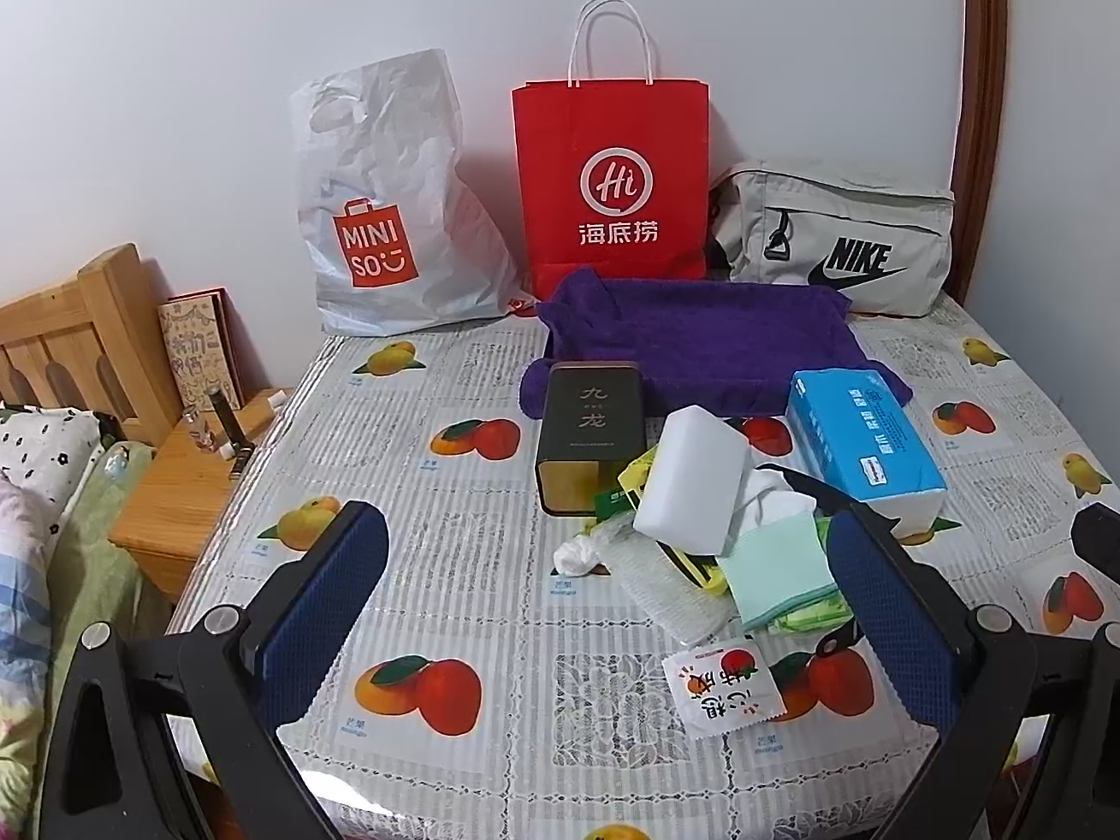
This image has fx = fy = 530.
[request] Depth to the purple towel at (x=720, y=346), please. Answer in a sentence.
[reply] Relative to the camera, the purple towel at (x=720, y=346) sits at a depth of 58.1 cm.
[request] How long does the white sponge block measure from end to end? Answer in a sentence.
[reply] The actual length of the white sponge block is close to 8.4 cm.
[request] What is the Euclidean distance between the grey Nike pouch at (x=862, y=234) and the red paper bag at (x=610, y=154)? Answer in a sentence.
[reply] The grey Nike pouch at (x=862, y=234) and the red paper bag at (x=610, y=154) sit about 33.5 cm from each other.
